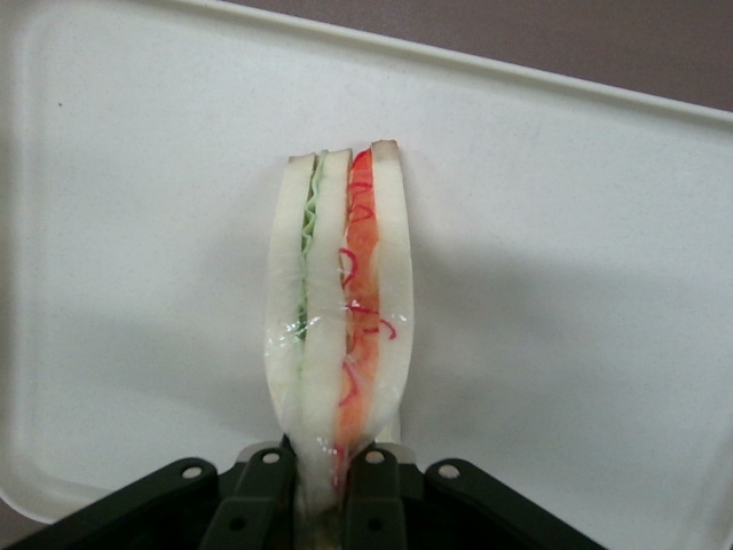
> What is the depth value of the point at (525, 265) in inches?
8.0 in.
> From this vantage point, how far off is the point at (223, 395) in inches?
8.9 in.
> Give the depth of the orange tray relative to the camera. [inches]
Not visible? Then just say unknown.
unknown
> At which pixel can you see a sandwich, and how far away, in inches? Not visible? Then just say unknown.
(340, 309), 5.6 in
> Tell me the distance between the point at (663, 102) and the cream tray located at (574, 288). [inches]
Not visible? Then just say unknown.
3.3 in.
